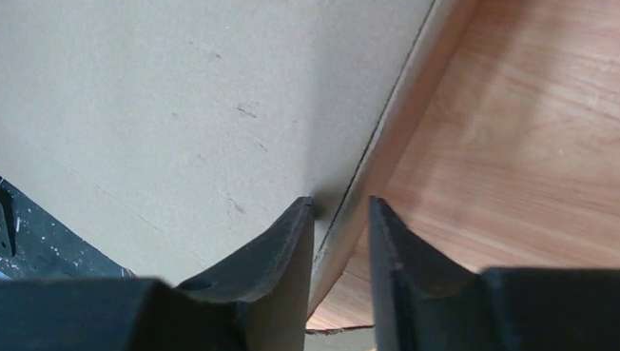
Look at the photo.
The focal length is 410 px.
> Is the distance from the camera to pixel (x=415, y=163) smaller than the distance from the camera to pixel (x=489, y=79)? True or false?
false
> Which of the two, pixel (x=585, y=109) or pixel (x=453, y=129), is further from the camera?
pixel (x=453, y=129)
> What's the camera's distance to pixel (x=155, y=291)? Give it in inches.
1.5 in
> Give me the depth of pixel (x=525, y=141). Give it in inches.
6.5 in
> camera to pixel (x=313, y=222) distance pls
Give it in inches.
6.1 in
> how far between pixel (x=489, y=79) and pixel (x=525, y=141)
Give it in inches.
1.2 in
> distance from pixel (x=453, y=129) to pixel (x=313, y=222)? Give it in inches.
3.0 in
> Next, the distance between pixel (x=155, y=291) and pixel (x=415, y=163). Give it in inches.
6.6 in
